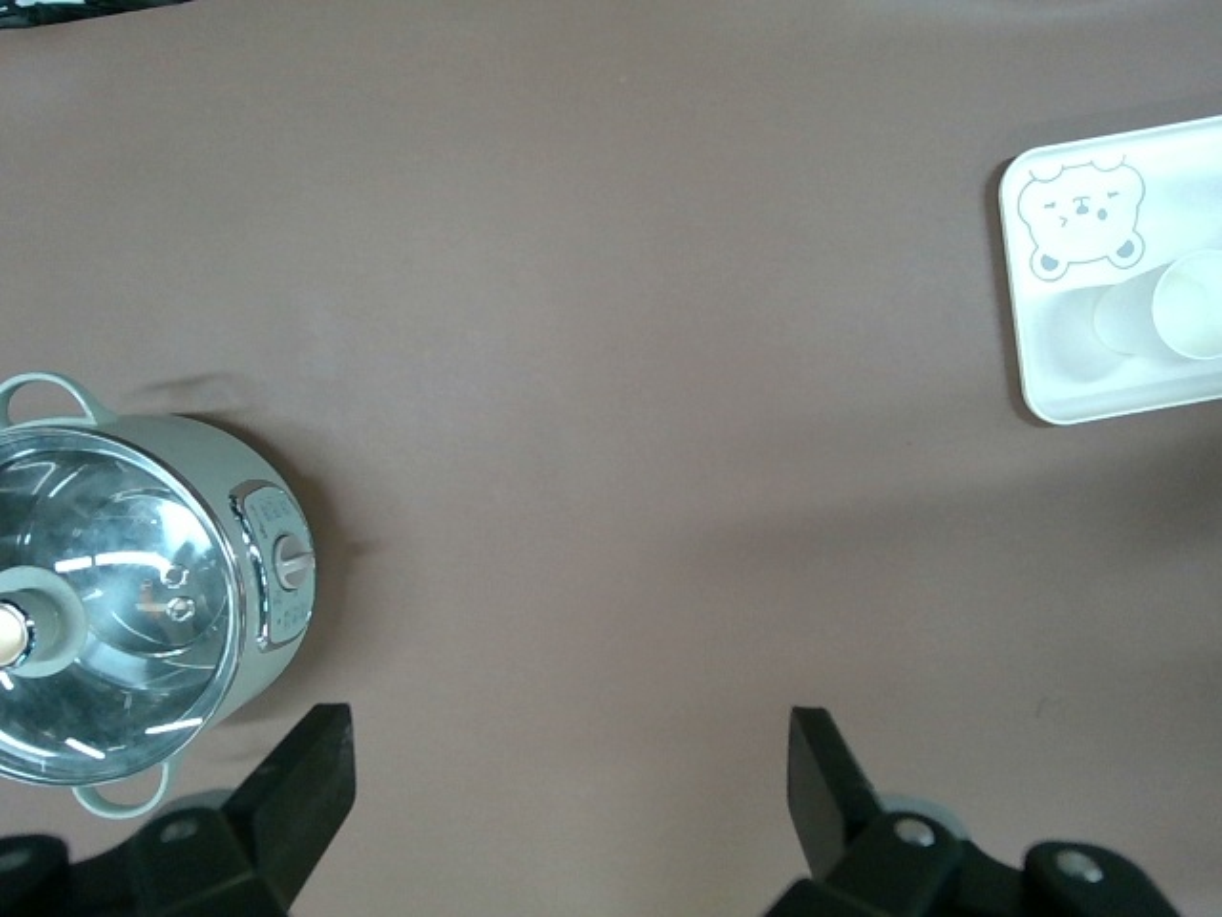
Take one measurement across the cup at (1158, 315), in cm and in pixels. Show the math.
Physical span ≈ 6.4 cm
Edges: (1158, 270), (1158, 356)
Span in the image = 356 - 270 = 86 px
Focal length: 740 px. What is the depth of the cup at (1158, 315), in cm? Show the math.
Distance = focal length * physical span / span in the image = 740 * 6.4 / 86 = 55.1 cm
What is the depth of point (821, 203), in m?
0.594
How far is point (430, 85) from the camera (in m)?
0.585
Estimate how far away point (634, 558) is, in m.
0.618
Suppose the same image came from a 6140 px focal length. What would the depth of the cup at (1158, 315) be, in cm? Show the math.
Distance = focal length * physical span / span in the image = 6140 * 6.4 / 86 = 456.9 cm
